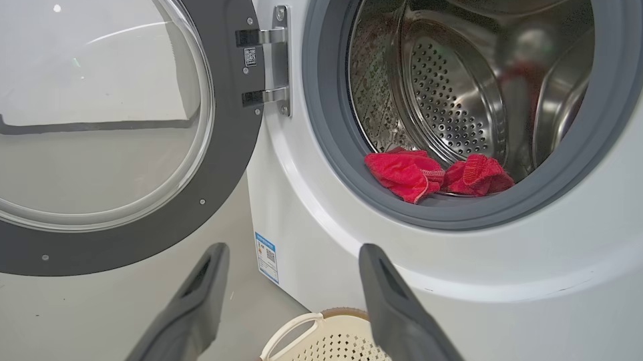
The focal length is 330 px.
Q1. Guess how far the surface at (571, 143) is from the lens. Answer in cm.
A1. 27.6 cm

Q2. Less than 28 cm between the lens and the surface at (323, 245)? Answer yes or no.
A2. No

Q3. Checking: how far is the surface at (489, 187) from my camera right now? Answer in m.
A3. 0.402 m

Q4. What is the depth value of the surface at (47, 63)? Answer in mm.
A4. 279 mm

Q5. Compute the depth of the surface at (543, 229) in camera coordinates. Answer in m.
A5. 0.313 m

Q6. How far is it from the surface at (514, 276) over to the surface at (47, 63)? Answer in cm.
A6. 49.5 cm

